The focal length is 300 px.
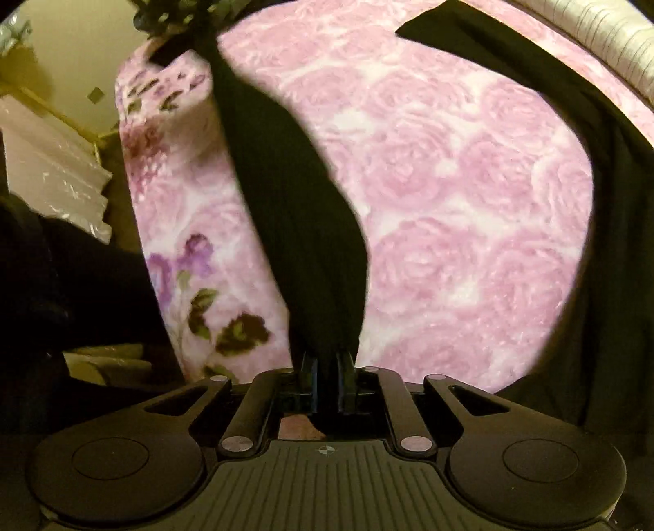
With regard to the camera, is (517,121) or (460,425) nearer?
(460,425)

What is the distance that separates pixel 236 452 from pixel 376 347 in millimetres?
192

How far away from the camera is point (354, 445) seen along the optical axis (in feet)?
0.19

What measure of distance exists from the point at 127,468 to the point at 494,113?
15.29 inches

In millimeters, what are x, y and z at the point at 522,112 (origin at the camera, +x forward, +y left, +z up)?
(249, -231, 194)

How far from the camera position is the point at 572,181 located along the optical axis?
0.22 m

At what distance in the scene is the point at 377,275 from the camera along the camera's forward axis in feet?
0.82

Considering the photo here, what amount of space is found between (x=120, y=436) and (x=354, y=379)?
2.92 inches

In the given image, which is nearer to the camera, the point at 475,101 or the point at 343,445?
the point at 343,445

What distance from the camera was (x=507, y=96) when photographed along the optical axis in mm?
257

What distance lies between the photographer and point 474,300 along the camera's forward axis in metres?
0.23

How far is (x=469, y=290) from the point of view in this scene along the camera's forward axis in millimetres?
232

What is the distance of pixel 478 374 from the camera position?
0.21 m

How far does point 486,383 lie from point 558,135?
28.0 centimetres

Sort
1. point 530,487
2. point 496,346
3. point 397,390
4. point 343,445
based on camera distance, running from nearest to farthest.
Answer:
point 530,487 < point 343,445 < point 397,390 < point 496,346

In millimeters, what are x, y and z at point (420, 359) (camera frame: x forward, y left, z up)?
(228, -81, -60)

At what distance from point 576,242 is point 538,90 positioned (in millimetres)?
206

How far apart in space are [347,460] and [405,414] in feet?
0.07

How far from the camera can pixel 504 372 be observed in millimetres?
208

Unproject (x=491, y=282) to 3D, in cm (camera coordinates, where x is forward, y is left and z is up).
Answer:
(22.8, -14.5, 0.1)

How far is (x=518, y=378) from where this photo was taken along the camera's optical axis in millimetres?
204

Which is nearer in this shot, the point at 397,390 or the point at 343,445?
the point at 343,445

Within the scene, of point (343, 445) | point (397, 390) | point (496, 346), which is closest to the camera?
point (343, 445)
